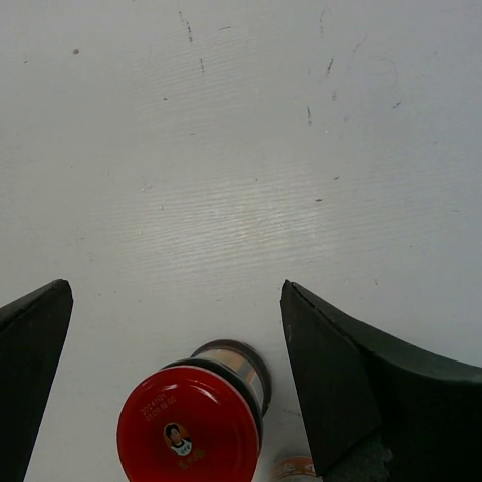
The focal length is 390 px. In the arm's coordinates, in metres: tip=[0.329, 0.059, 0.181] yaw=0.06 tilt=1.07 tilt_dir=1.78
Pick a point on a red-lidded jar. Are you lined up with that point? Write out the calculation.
Red-lidded jar: pixel (190, 424)
Where the gripper would land, going straight down: (238, 302)
Offset right in the picture ~ -0.003 m
Offset up in the picture ~ -0.057 m
Picture right, in the arm's axes = (cos(yaw), sin(yaw)) = (cos(0.06), sin(0.06)) = (0.998, 0.060)
Picture up, in the arm's axes = (-sin(yaw), cos(yaw)) = (-0.060, 0.998)
Move = offset right * picture right + offset up * picture up = -0.003 * (0.998, 0.060) + (-0.057) * (-0.060, 0.998) = (0.000, -0.057) m
Goal = tip + move = (0.329, 0.059) + (0.000, -0.057) = (0.329, 0.002) m
Distance to move = sqrt(0.000**2 + (-0.057)**2) = 0.057 m
Lined up (within 0.02 m)? 0.057 >= 0.02, so no
